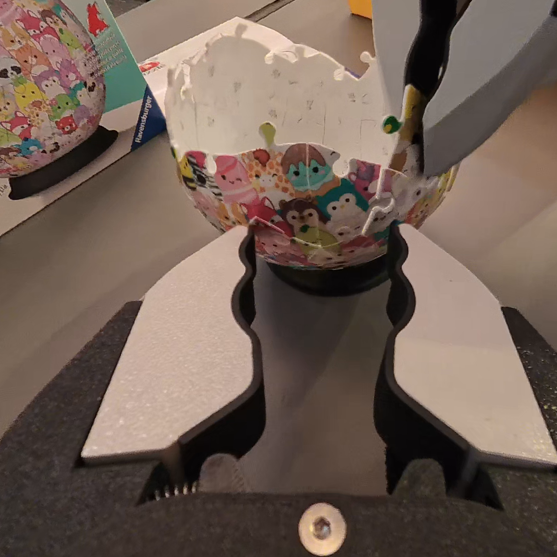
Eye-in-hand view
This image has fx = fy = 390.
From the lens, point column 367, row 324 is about 20 cm away.
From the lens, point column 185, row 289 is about 10 cm away.
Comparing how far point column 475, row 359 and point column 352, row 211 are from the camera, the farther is point column 352, row 211.
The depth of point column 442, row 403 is 7 cm.
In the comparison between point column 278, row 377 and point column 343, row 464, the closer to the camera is point column 343, row 464.
